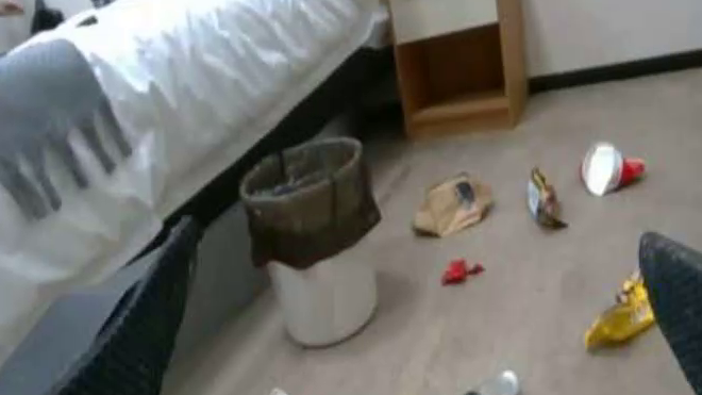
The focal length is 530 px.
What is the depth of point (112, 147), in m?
0.903
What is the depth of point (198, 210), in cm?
114.2
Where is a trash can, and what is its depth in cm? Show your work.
Position in the image: (307, 195)
Endpoints: (254, 260), (369, 230)
Apparent span = sqrt((369 - 254)^2 + (260 - 230)^2) = 119 px
Physical span ≈ 22.3 cm
Distance = focal length * physical span / apparent span = 530 * 22.3 / 119 = 99.3 cm
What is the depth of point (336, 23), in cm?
151.1
